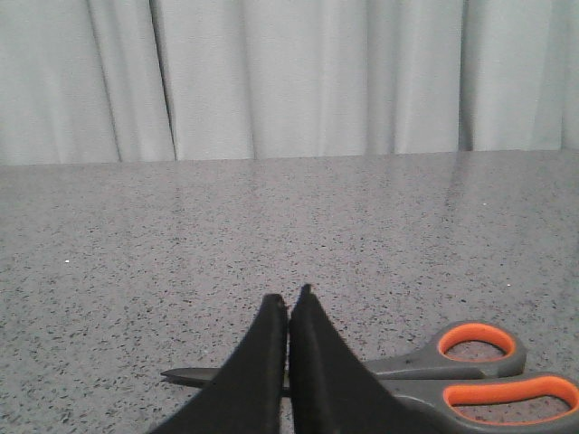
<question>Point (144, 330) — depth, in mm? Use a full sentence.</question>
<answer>Point (144, 330) lies at roughly 265 millimeters from the camera.</answer>
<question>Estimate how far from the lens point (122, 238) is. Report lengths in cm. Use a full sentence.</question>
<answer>The depth of point (122, 238) is 38.1 centimeters.</answer>
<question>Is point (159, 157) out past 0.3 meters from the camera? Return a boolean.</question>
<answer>True</answer>
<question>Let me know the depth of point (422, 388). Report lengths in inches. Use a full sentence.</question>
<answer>The distance from the camera to point (422, 388) is 8.3 inches.</answer>
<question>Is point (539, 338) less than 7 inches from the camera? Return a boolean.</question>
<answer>False</answer>
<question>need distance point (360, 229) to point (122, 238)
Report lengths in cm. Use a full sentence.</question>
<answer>Going straight from point (360, 229) to point (122, 238) covers 20.6 centimeters.</answer>
